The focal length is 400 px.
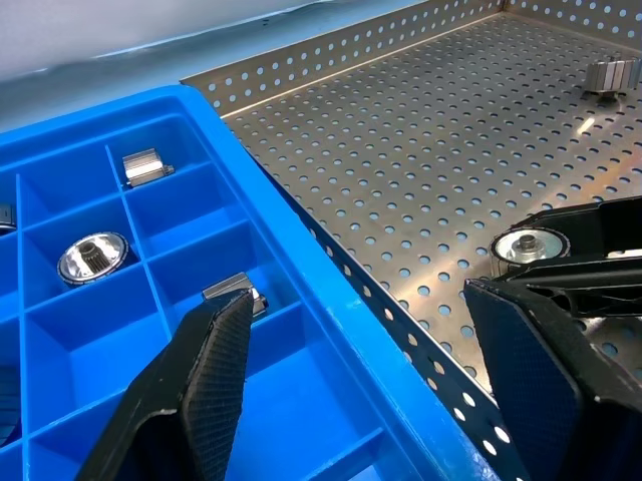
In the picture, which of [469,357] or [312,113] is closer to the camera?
[469,357]

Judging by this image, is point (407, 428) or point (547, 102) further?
point (547, 102)

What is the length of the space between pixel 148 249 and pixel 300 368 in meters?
0.102

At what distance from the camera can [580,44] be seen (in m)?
0.402

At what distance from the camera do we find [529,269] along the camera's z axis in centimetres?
17.9

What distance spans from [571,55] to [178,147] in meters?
0.385

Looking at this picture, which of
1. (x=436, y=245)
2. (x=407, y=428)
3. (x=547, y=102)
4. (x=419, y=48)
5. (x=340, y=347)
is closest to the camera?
(x=407, y=428)

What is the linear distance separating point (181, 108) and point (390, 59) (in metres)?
0.254

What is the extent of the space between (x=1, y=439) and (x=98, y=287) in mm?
65

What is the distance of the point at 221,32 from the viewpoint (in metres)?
0.513

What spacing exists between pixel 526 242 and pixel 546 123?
0.166 m

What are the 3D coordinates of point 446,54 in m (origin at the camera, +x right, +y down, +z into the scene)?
(0.129, -0.197, 0.406)

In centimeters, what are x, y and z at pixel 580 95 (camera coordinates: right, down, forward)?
(22.3, -12.9, 33.8)

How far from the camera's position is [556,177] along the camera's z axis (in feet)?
0.886

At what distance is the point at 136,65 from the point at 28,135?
0.285 m

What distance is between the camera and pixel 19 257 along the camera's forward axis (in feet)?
0.599

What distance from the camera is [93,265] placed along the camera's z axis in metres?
0.192

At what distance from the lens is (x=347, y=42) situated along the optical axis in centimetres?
38.9

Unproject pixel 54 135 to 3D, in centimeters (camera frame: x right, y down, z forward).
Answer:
(-15.7, -6.4, 22.8)

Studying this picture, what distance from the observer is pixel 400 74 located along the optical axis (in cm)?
38.4

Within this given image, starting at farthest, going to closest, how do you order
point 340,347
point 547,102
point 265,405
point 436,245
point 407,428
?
point 547,102
point 436,245
point 265,405
point 340,347
point 407,428

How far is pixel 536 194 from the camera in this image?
0.846 ft

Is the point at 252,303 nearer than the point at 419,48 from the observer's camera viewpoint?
Yes
